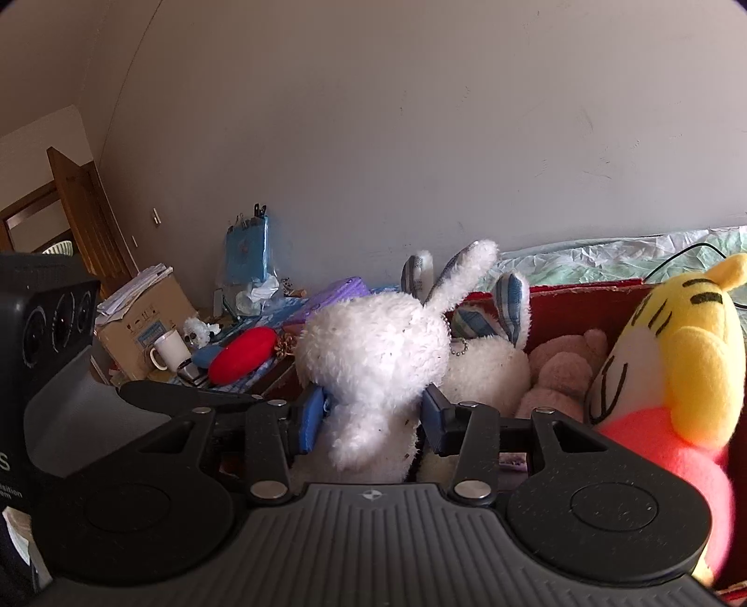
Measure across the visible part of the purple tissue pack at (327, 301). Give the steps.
Actual size: about 17.7 cm
Endpoints: (282, 327), (363, 281)
Size in the image = sqrt((363 - 282)^2 + (327 - 281)^2) = 93 px
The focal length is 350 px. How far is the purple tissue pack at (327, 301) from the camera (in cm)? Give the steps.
Depth = focal length * actual size / size in the image = 350 * 17.7 / 93 = 66.6 cm
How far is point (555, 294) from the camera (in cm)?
21.0
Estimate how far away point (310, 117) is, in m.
0.730
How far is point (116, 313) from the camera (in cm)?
94.6
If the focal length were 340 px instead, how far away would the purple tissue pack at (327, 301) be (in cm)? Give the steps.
Depth = focal length * actual size / size in the image = 340 * 17.7 / 93 = 64.7 cm
